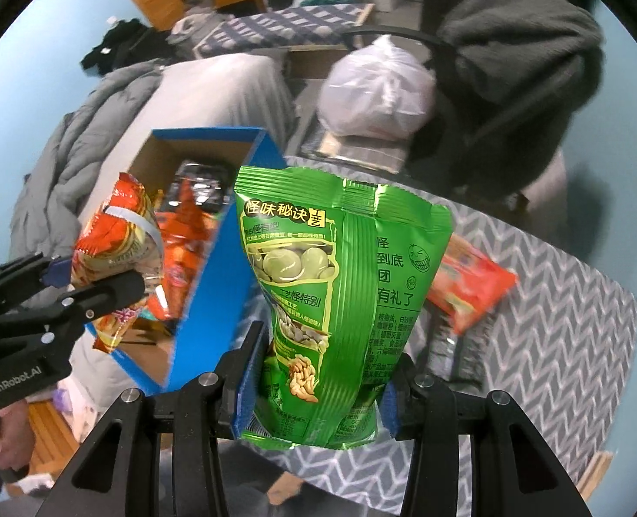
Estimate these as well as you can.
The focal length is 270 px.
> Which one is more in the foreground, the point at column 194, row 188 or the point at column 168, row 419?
The point at column 168, row 419
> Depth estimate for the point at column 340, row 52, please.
About 1095 millimetres
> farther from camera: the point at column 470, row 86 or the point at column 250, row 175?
The point at column 470, row 86
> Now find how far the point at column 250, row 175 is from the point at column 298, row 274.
About 37 millimetres
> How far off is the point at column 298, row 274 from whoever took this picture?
About 76 millimetres
